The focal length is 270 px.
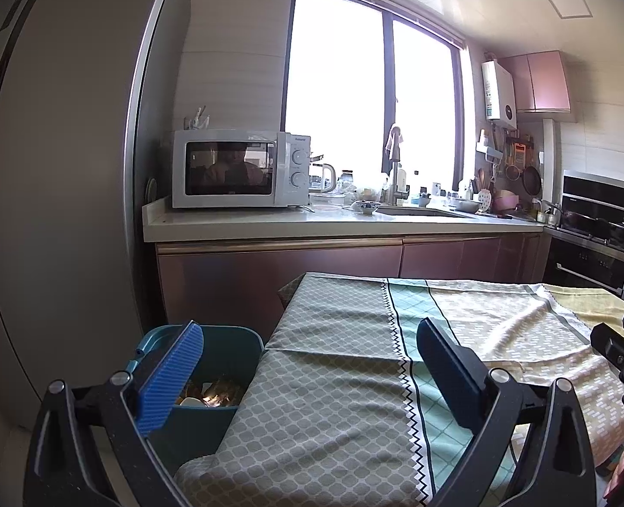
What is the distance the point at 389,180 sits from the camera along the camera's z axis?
130.8 centimetres

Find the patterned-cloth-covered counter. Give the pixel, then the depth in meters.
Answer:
(350, 399), 0.223 meters

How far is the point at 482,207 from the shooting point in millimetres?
1559

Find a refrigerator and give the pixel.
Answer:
(56, 162)

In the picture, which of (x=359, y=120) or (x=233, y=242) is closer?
(x=233, y=242)

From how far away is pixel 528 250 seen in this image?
125.7 cm

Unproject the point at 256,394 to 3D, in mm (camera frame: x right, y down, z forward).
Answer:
(-52, 132, 220)

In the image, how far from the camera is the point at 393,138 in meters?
1.090

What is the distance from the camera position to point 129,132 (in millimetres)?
416

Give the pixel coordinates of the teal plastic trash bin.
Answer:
(224,356)

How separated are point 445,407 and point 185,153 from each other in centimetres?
83.8

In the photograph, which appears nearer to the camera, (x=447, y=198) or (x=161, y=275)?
(x=161, y=275)

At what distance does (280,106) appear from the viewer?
1.085 m

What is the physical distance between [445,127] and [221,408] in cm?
206.4

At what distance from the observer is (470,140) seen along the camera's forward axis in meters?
1.617

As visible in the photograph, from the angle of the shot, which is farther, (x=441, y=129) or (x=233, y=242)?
(x=441, y=129)

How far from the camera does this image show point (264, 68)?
99.8 cm

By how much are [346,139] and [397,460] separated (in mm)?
1453

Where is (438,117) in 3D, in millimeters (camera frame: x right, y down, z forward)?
(920, -971, 1579)

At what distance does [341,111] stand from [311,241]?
0.992 meters
